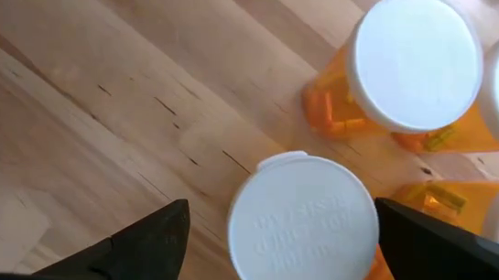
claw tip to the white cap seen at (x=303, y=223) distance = 2.1 cm
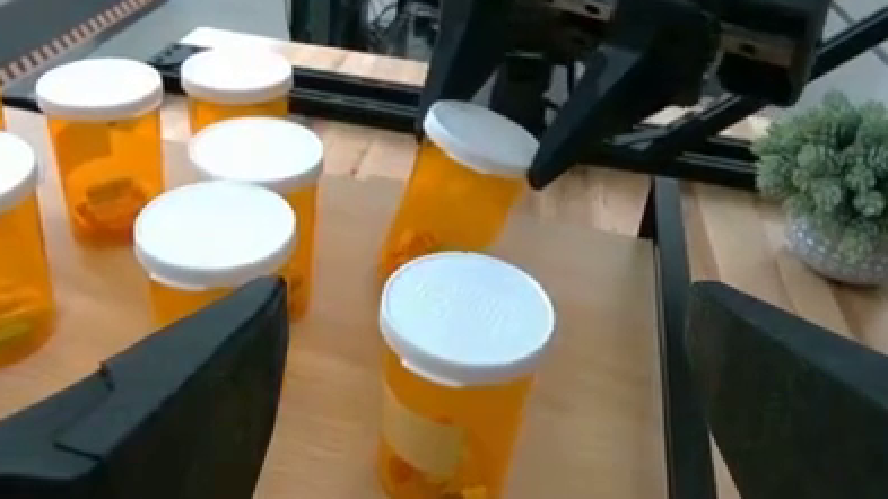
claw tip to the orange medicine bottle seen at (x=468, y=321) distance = 7.7 cm
